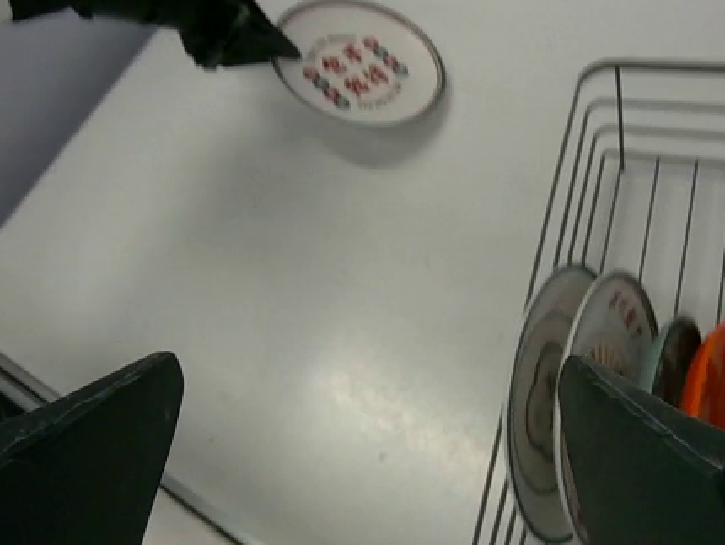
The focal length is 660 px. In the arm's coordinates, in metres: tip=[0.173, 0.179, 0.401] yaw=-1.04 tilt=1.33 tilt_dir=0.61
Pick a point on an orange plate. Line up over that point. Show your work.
Orange plate: pixel (720, 366)
Spot straight below the gripper: (539, 533)
Gap right in the picture ≈ 0.123 m
Gap up in the picture ≈ 0.079 m
Picture right, in the arm's axes = (cos(yaw), sin(yaw)) = (cos(-1.04), sin(-1.04)) = (0.506, -0.862)
Picture up, in the arm's axes = (-sin(yaw), cos(yaw)) = (0.862, 0.506)
Move = gap right × picture right + gap up × picture up = 0.123 × (0.506, -0.862) + 0.079 × (0.862, 0.506) = (0.130, -0.066) m
Goal = tip + move = (0.173, 0.179) + (0.130, -0.066) = (0.303, 0.113) m
Distance to move = √(0.130² + (-0.066)²) = 0.146 m
Lined up to begin with (within 0.02 m)? 0.146 ≥ 0.02, so no
